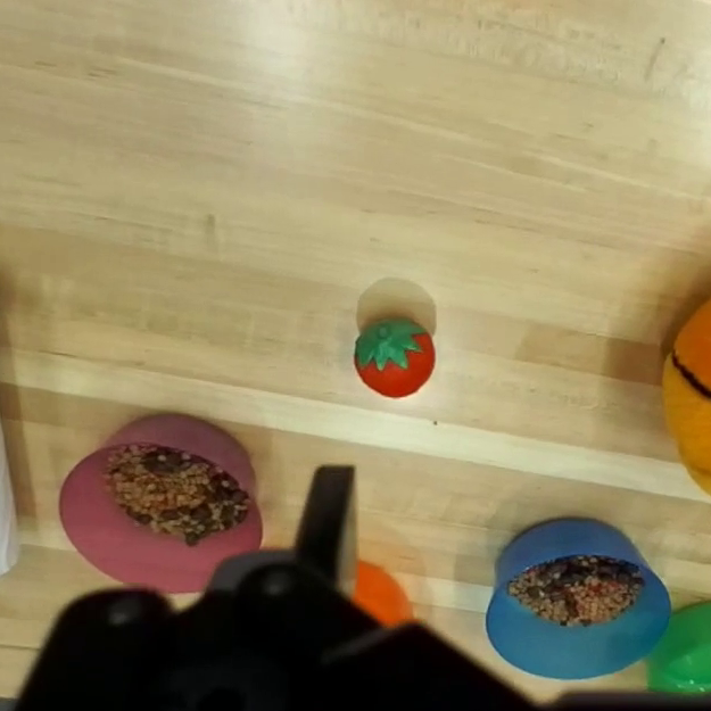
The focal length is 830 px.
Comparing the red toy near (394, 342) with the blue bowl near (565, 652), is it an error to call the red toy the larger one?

yes

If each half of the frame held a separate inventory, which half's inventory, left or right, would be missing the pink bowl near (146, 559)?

right

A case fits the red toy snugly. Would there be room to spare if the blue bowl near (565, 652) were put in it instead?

no

